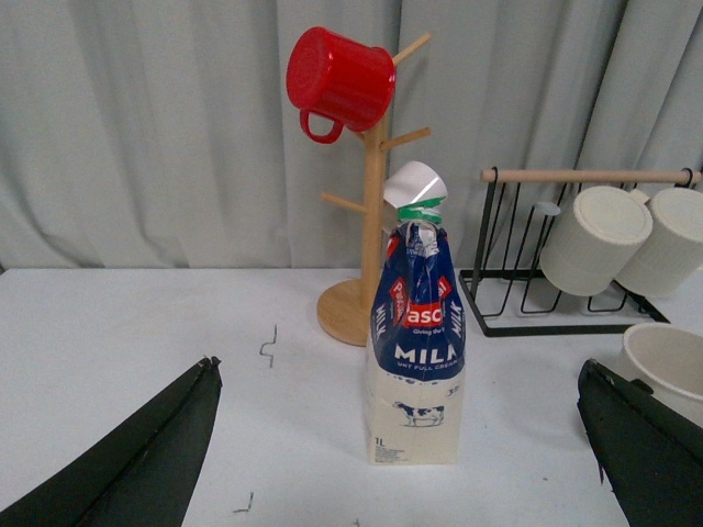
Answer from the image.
I need to know if the milk seen at <417, 351> is closer than 0.4 metres to the camera.
A) Yes B) No
A

how far the milk seen at <417, 351> from the spot at <134, 377>
A) 0.544 metres B) 0.105 metres C) 0.182 metres D) 0.315 metres
D

Is the spot at <147, 101> more remote from the camera than the spot at <657, 422>?
A) No B) Yes
B

What's the distance to the spot at <40, 27> from the camera position?
A) 0.430 metres B) 0.262 metres
A

i need the depth for the spot at <134, 377>
A) 0.261 metres B) 0.772 metres C) 1.326 metres D) 0.449 metres
D

Depth comparison between the spot at <130, 301> and the spot at <490, 58>: which is farther?
A) the spot at <490, 58> B) the spot at <130, 301>
B

How far does the spot at <272, 402> lie from the point of view of this shot?
A) 0.858 metres B) 1.745 metres C) 0.207 metres D) 0.422 metres
D

Measure the spot at <130, 301> to the spot at <657, 422>, straight line.
A) 0.589 metres B) 0.377 metres
A

